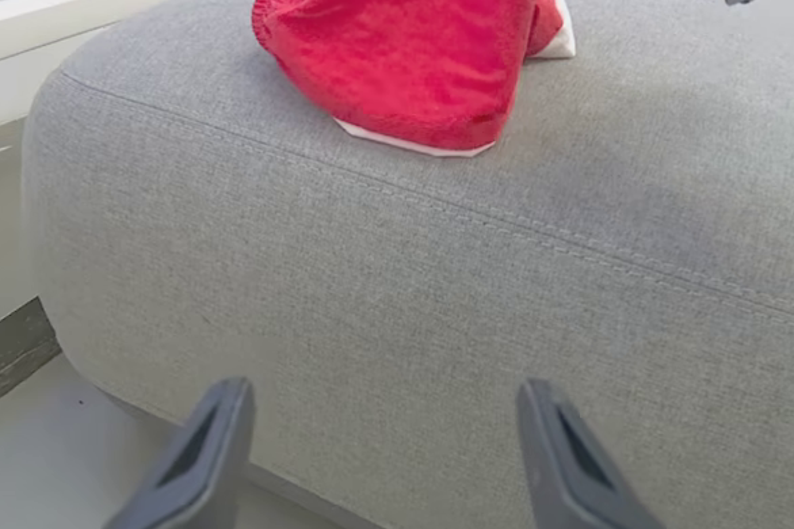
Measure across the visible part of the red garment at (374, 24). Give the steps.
Actual size ≈ 15.9 cm
Edges: (254, 24), (561, 24)
Apparent size = 561 - 254 = 307 px
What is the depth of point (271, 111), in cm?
33.2
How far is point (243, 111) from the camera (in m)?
0.335
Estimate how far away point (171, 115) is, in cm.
34.5
